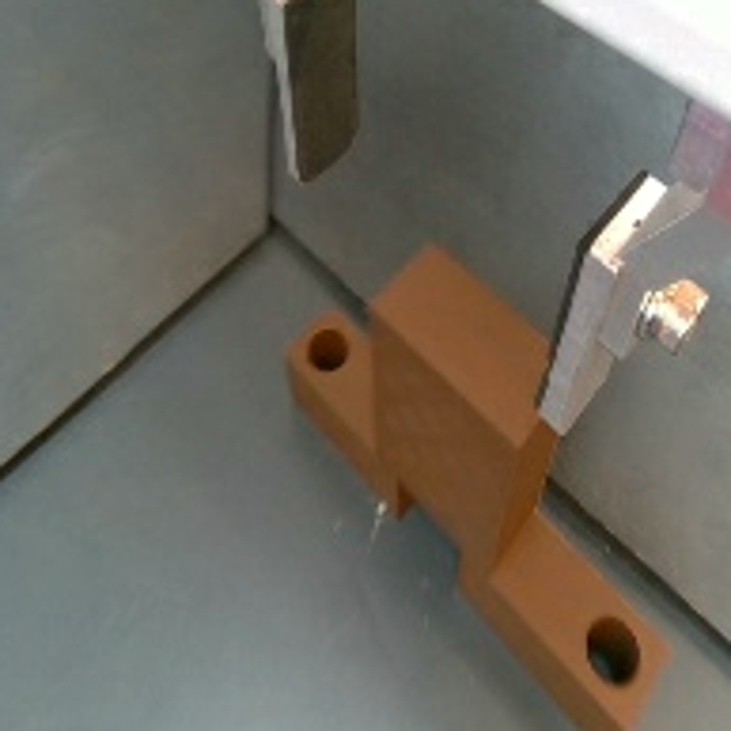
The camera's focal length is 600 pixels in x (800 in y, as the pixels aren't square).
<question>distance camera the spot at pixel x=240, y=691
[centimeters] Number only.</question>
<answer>23.5</answer>
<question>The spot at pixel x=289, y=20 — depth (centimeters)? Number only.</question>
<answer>14.4</answer>
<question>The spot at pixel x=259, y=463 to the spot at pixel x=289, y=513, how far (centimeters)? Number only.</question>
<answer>2.5</answer>
